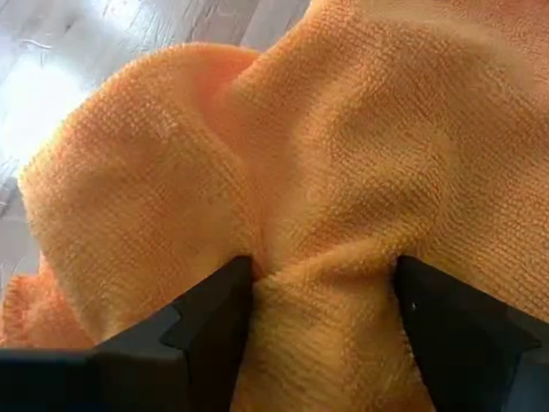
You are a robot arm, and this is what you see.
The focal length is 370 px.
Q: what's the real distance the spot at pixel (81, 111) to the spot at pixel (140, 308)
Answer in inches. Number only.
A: 2.4
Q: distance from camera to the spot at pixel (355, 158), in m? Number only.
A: 0.111
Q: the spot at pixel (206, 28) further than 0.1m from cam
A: yep
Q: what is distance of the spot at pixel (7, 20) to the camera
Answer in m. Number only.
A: 0.230
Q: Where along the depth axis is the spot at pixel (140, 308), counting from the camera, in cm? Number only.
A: 10.6
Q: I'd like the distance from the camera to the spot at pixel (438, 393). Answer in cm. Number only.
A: 8.1
